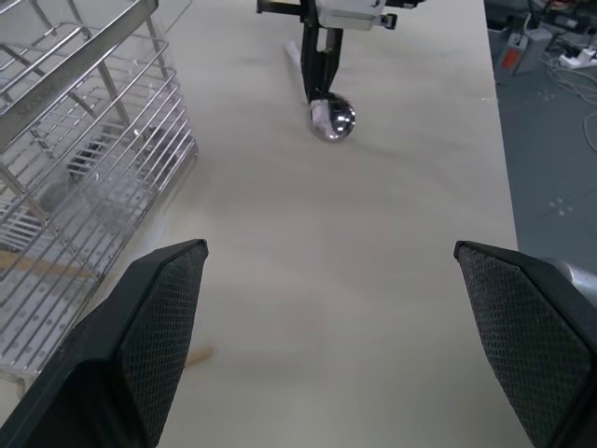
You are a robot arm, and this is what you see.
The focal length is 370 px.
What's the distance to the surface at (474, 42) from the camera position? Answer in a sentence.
From where the picture was taken, the surface at (474, 42) is about 17.6 inches away.
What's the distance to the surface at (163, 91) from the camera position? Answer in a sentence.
From where the picture was taken, the surface at (163, 91) is about 9.7 inches away.
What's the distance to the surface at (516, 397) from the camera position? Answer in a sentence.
From where the picture was taken, the surface at (516, 397) is about 2.9 inches away.
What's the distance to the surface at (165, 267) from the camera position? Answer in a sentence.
From where the picture was taken, the surface at (165, 267) is about 2.9 inches away.
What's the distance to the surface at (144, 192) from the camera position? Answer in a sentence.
From where the picture was taken, the surface at (144, 192) is about 11.3 inches away.
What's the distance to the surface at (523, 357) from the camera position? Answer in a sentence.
From where the picture was taken, the surface at (523, 357) is about 2.8 inches away.
